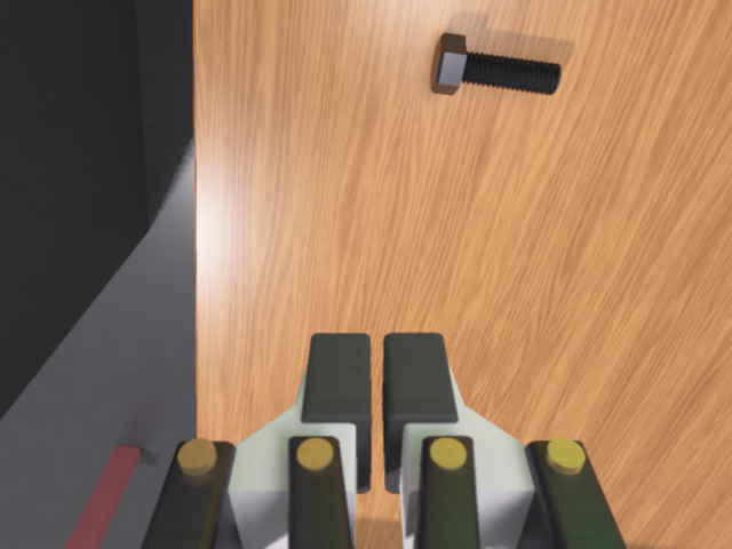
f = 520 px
Question: Compared with the jaws, is the bolt at (488, 70) on the left or the right?
Answer: right

Question: How far left or right of the fingertips is the point at (319, 288)? Measure in centimetres. Number only. Positive means right.
Answer: -4.0

Question: Report the depth value at the bolt at (488, 70). Measure in centimetres. Number only.
Answer: 31.8

